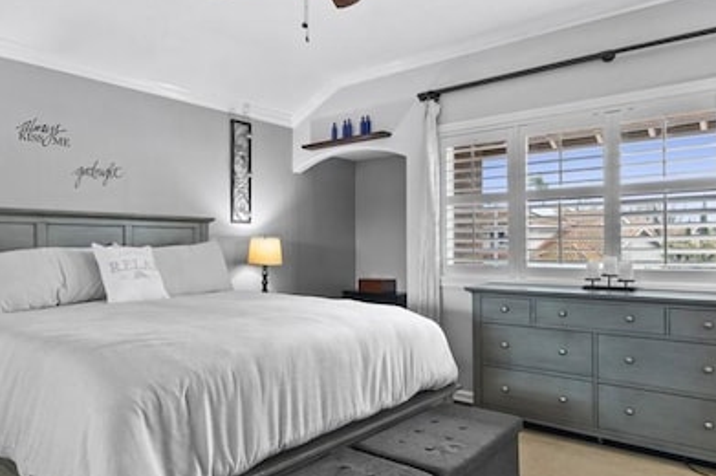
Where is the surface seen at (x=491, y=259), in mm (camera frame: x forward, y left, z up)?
(4437, -1041, -174)

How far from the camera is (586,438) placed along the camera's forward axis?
3.64m

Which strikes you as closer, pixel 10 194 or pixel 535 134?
pixel 10 194

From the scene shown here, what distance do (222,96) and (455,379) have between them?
325 centimetres

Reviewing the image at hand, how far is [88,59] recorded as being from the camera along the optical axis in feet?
12.5

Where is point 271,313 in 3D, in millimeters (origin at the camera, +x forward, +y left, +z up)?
(2724, 455, -395)

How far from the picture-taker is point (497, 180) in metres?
4.43

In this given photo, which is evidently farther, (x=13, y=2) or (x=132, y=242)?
(x=132, y=242)

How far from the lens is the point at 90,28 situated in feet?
11.5

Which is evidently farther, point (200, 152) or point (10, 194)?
point (200, 152)

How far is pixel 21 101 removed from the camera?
11.4ft

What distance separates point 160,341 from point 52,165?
7.93 feet

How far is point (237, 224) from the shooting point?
5.01m

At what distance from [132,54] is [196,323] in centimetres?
255

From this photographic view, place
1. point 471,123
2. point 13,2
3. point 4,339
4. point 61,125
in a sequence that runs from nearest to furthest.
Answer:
point 4,339 → point 13,2 → point 61,125 → point 471,123

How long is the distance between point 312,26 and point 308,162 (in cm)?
171

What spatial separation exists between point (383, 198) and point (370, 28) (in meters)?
2.38

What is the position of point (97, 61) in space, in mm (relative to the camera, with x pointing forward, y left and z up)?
(3877, 1986, 1345)

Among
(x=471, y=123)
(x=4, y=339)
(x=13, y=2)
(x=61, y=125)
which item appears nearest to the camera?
(x=4, y=339)

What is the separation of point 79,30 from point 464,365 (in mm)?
3834

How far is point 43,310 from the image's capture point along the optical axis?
2812 mm

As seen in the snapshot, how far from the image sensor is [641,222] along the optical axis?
3827 mm

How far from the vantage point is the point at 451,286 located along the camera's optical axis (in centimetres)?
455
